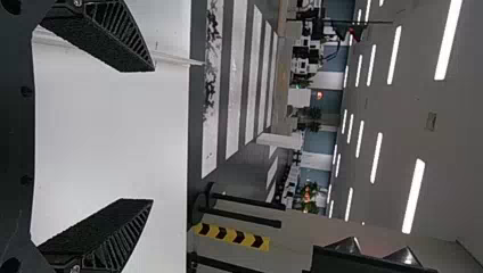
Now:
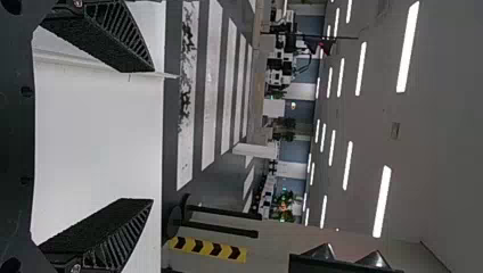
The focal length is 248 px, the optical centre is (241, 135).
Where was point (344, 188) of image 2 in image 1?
[372, 181]
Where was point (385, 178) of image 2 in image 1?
[418, 171]
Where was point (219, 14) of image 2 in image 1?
[244, 1]
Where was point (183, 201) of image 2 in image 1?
[208, 189]
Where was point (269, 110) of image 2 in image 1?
[294, 100]
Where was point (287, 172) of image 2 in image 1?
[311, 163]
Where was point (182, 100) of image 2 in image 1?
[207, 89]
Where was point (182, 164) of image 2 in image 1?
[207, 153]
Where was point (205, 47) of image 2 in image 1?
[230, 35]
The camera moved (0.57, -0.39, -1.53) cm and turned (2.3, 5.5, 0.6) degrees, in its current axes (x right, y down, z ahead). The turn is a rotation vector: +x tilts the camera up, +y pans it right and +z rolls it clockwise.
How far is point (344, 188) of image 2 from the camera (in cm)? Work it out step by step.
In image 1: (372, 181)
Lens distortion: small
With the camera's turn undone = (372, 181) rotated by (-2.3, -5.5, -0.6) degrees = (344, 188)
Parallax in x = 344 - 344 = 0 px, too small to triangulate
Estimated depth ≈ 624.2 cm
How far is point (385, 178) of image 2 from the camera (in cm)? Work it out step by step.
In image 1: (418, 171)
Lens distortion: small
With the camera's turn undone = (418, 171) rotated by (-2.3, -5.5, -0.6) degrees = (386, 177)
Parallax in x = 386 - 385 = 1 px, too small to triangulate
Estimated depth ≈ 383.1 cm
